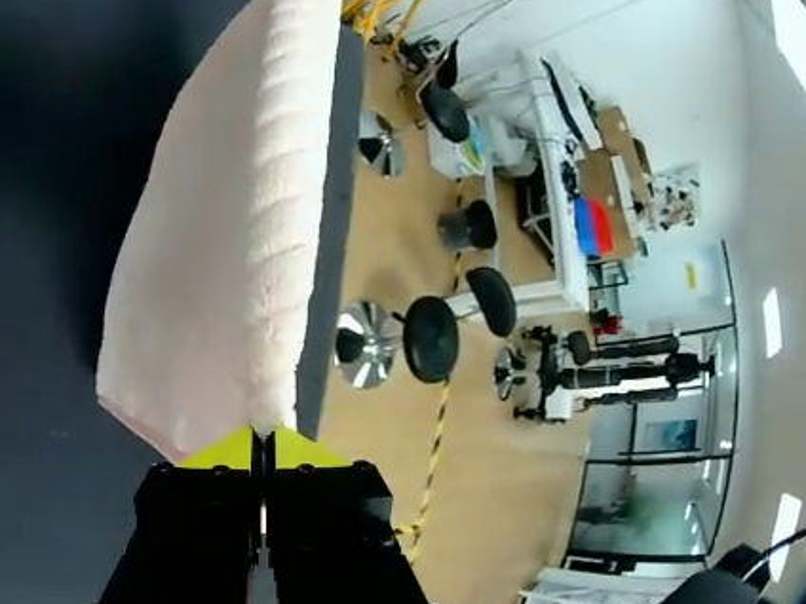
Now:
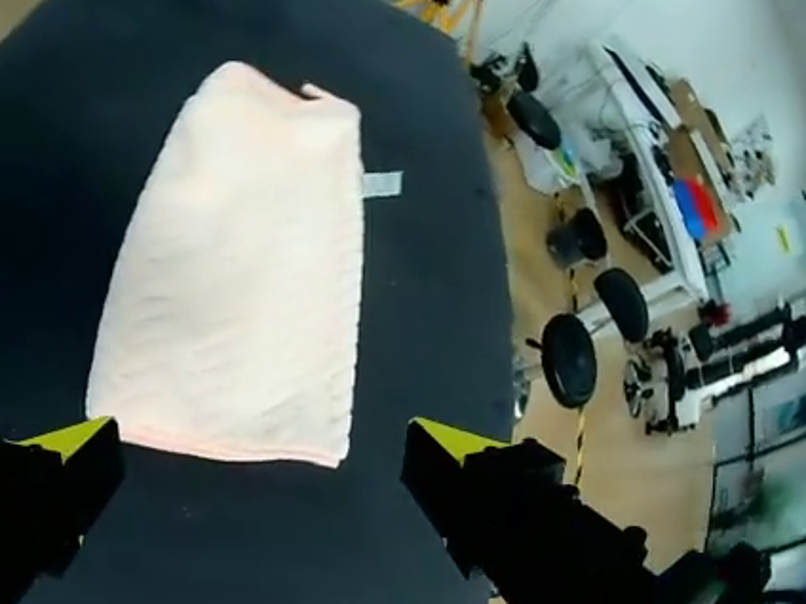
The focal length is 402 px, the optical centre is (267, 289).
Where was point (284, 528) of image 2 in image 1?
[130, 458]
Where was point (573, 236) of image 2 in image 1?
[464, 223]
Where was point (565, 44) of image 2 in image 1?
[505, 45]
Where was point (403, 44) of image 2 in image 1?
hidden
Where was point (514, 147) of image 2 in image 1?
[423, 129]
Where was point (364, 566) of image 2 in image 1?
hidden
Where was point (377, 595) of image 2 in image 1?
hidden
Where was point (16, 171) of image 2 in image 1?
out of view
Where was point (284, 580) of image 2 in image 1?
[131, 496]
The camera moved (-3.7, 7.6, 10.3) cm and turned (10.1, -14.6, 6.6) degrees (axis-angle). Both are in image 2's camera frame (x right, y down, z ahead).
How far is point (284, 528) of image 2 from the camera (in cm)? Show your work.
Same point in image 1: (130, 458)
Lens distortion: too large to triangulate
Depth ≈ 26.8 cm
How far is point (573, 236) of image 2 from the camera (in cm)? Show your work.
Same point in image 1: (464, 223)
Lens distortion: too large to triangulate
Depth ≈ 139.7 cm
